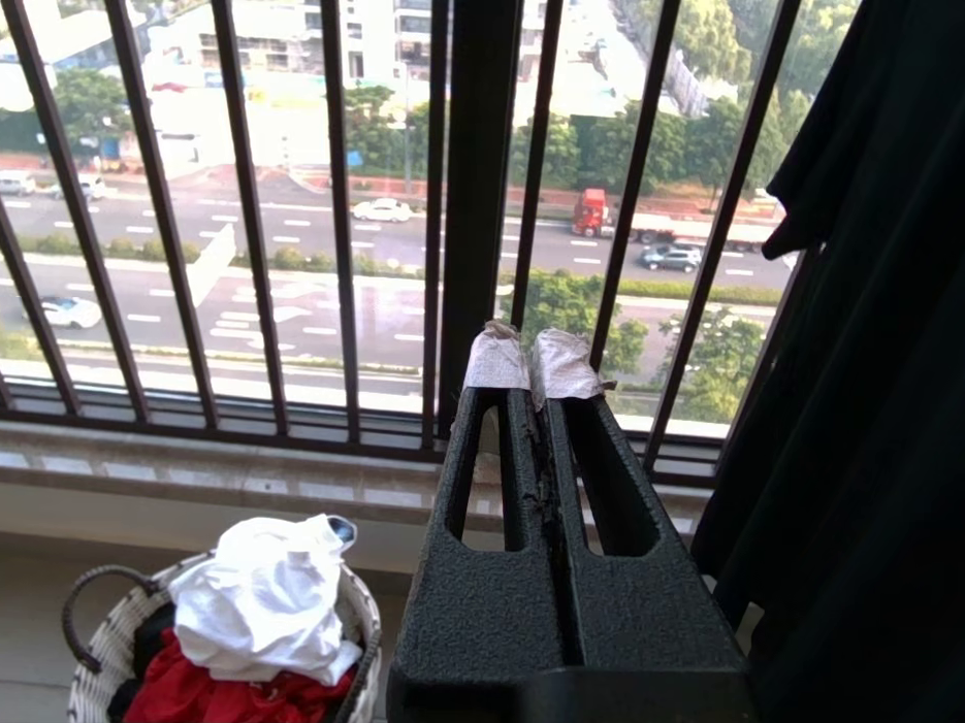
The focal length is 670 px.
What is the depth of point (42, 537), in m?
1.369
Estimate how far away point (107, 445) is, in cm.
131.9
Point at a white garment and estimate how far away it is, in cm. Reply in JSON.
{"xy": [258, 627], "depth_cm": 77.8}
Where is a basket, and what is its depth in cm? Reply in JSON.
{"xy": [102, 671], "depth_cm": 83.8}
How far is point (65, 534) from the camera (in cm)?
137.9
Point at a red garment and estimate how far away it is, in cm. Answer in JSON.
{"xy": [181, 697], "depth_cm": 79.1}
